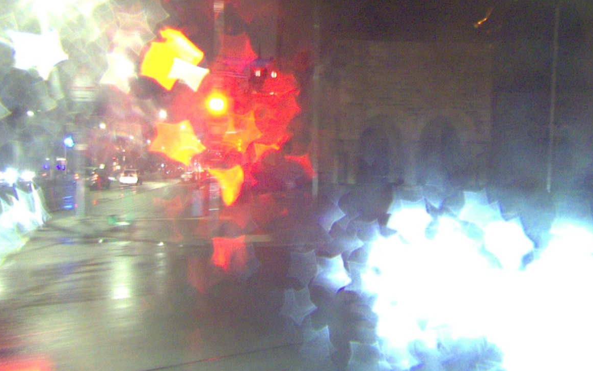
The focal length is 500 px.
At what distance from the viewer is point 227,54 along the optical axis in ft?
38.4

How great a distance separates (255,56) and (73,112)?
9700mm

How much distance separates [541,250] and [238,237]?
26.4 feet

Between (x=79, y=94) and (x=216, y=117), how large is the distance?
6041mm

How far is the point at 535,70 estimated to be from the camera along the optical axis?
3139 centimetres

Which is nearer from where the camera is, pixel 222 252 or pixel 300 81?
pixel 222 252

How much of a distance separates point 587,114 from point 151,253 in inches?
1205

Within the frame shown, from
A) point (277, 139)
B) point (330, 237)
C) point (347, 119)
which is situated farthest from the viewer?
point (277, 139)

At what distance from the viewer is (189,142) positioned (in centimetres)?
7070

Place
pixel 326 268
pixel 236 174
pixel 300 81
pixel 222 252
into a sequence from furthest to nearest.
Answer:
1. pixel 300 81
2. pixel 326 268
3. pixel 236 174
4. pixel 222 252

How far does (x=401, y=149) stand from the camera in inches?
906

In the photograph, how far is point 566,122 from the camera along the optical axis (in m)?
31.1

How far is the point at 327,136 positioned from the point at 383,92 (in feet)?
19.1

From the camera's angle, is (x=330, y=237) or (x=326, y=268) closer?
(x=330, y=237)

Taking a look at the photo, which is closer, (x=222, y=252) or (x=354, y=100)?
(x=222, y=252)

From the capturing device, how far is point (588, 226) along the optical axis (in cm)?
496

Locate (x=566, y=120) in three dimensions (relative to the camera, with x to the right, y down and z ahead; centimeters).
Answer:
(1621, -377, 3113)

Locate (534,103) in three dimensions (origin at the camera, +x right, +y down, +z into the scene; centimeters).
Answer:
(1427, -477, 3085)

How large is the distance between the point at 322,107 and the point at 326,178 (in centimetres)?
369

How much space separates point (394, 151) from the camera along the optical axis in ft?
93.1

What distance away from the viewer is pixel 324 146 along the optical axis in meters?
27.4

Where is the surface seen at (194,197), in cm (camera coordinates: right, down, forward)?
(-237, 27, 1152)

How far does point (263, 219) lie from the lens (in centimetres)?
1400
